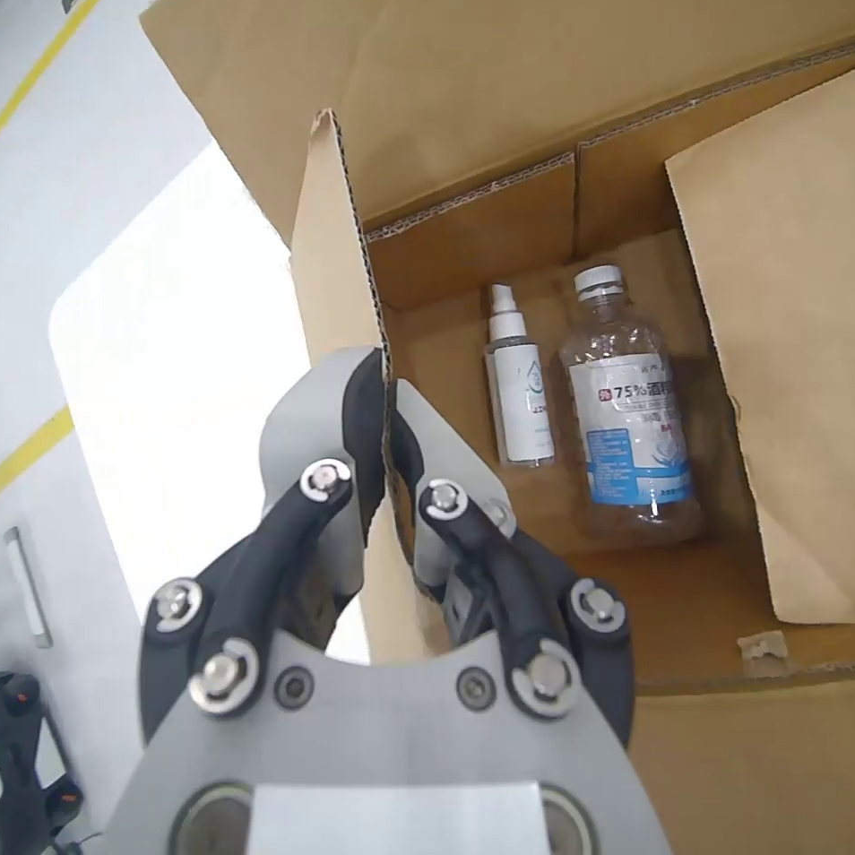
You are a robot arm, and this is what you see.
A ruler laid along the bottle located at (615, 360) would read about 0.178 metres.
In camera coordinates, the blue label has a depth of 0.258 metres.
